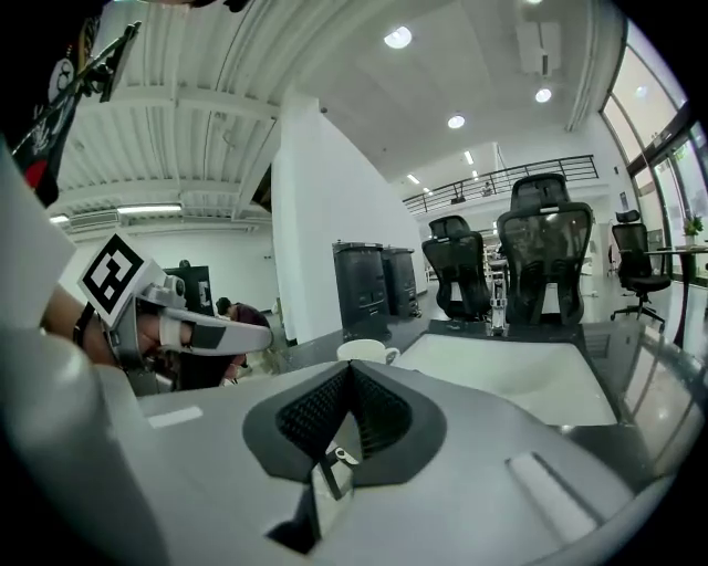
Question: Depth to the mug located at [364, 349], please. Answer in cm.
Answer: 28

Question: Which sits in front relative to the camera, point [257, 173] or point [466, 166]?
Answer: point [257, 173]

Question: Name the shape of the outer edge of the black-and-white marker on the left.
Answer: Square

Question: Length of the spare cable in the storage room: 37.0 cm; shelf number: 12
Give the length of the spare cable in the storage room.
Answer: The spare cable in the storage room is 37.0 cm long.

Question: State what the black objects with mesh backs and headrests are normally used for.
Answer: Sitting on

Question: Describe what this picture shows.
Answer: A fisheye view from a gripper shows a table with a white mug, black mesh office chairs behind it, and a bright, high-ceilinged room with a person's hand holding a device with a marker on the left.

